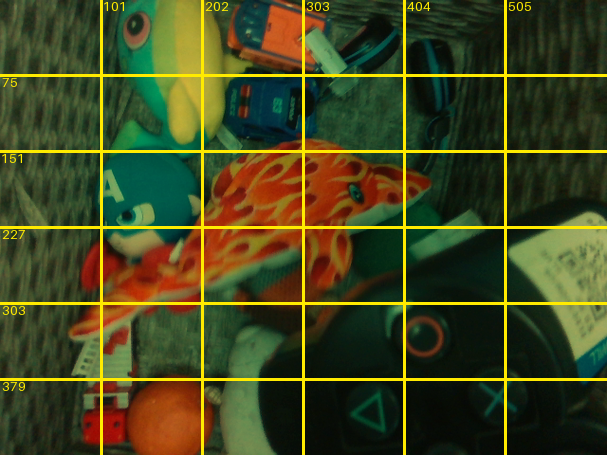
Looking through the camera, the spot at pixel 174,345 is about 0.422 meters away.
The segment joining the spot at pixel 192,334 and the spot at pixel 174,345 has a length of 0.015 meters.
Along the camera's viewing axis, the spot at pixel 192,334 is 0.421 meters out.
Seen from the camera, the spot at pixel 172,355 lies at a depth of 0.423 meters.
